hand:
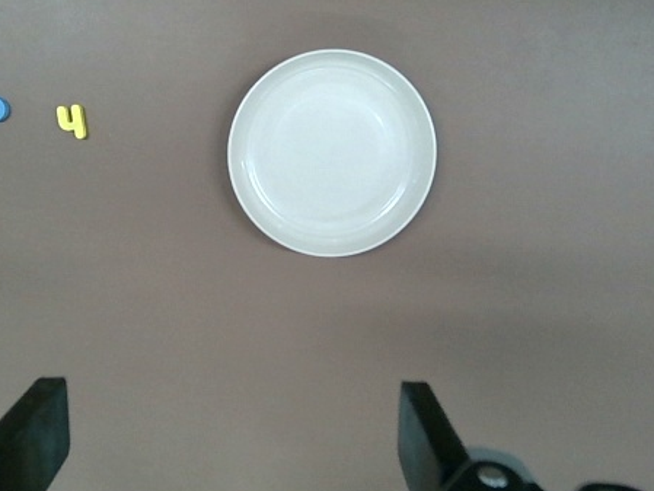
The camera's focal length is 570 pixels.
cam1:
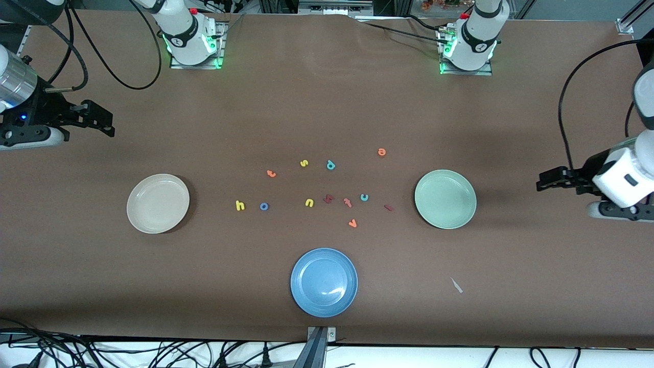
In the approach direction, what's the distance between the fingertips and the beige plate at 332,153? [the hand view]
0.401 metres
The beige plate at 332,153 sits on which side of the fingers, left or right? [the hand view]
right
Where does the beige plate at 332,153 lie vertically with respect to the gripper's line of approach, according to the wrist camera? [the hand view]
0.048 metres up
